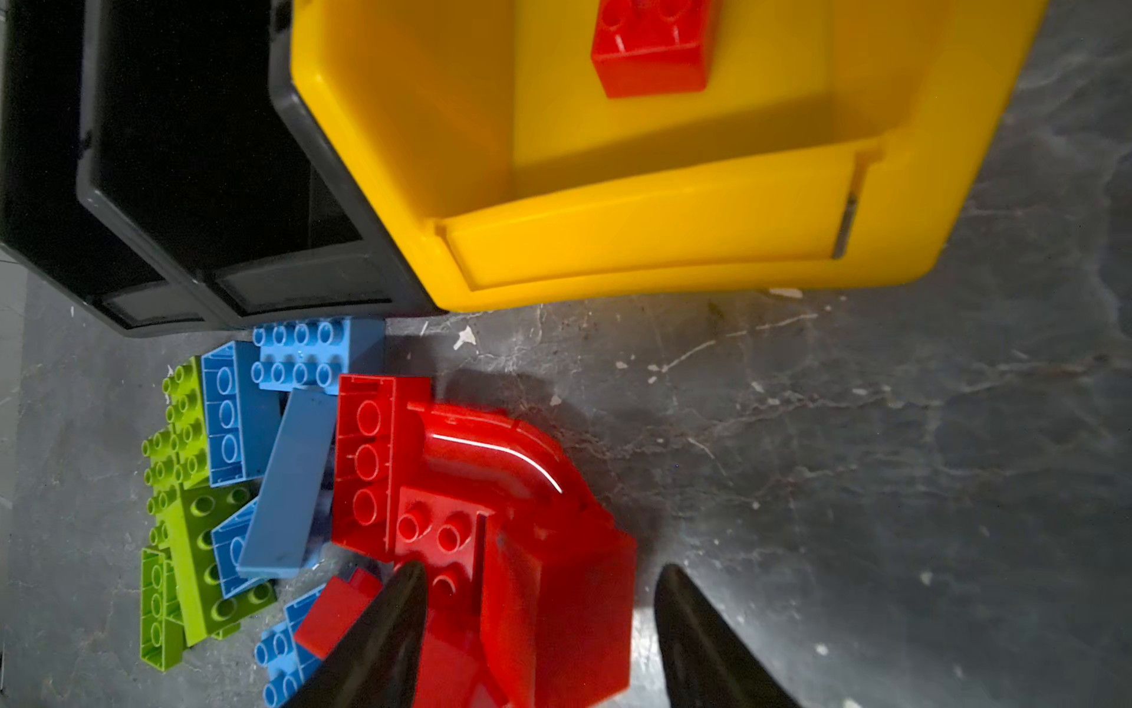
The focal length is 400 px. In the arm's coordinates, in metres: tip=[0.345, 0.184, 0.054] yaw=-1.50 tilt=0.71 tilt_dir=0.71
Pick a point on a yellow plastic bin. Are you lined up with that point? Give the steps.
Yellow plastic bin: at (796, 178)
Going straight down, the gripper lands at: (536, 580)
Offset right in the picture: about 0.057 m
Offset up in the picture: about 0.079 m
Picture right, in the arm's axes = (cos(yaw), sin(yaw)) = (cos(-1.50), sin(-1.50)) = (0.071, -0.997)
Picture up, in the arm's axes = (-sin(yaw), cos(yaw)) = (0.997, 0.071)
Move = offset right * picture right + offset up * picture up = 0.057 * (0.071, -0.997) + 0.079 * (0.997, 0.071) = (0.083, -0.051) m
New position = tip + move = (0.345, 0.184) + (0.083, -0.051) = (0.428, 0.133) m
Length of the move = sqrt(0.083^2 + (-0.051)^2) = 0.097 m
Lined up (within 0.02 m)? 0.097 >= 0.02, so no
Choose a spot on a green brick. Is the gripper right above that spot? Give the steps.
Green brick: at (163, 632)
Going straight down, the gripper lands at: (536, 580)
Offset right in the picture: about -0.273 m
Offset up in the picture: about -0.095 m
Picture right, in the arm's axes = (cos(yaw), sin(yaw)) = (cos(-1.50), sin(-1.50)) = (0.071, -0.997)
Picture up, in the arm's axes = (-sin(yaw), cos(yaw)) = (0.997, 0.071)
Move = offset right * picture right + offset up * picture up = -0.273 * (0.071, -0.997) + (-0.095) * (0.997, 0.071) = (-0.114, 0.265) m
New position = tip + move = (0.345, 0.184) + (-0.114, 0.265) = (0.231, 0.449) m
Length of the move = sqrt((-0.114)^2 + 0.265^2) = 0.288 m
Lined up (within 0.02 m)? 0.288 >= 0.02, so no
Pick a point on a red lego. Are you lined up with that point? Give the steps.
Red lego: at (654, 38)
Going straight down, the gripper lands at: (536, 580)
Offset right in the picture: about 0.028 m
Offset up in the picture: about 0.132 m
Picture right, in the arm's axes = (cos(yaw), sin(yaw)) = (cos(-1.50), sin(-1.50)) = (0.071, -0.997)
Picture up, in the arm's axes = (-sin(yaw), cos(yaw)) = (0.997, 0.071)
Move = offset right * picture right + offset up * picture up = 0.028 * (0.071, -0.997) + 0.132 * (0.997, 0.071) = (0.134, -0.019) m
New position = tip + move = (0.345, 0.184) + (0.134, -0.019) = (0.479, 0.165) m
Length of the move = sqrt(0.134^2 + (-0.019)^2) = 0.135 m
Lined up (within 0.02 m)? 0.135 >= 0.02, so no
